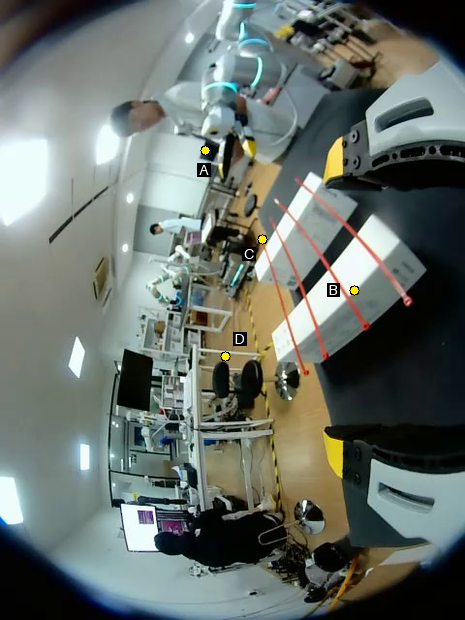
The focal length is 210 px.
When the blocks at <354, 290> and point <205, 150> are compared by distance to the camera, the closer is the blocks at <354, 290>.
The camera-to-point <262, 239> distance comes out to 9 ft.
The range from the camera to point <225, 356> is 11 ft.
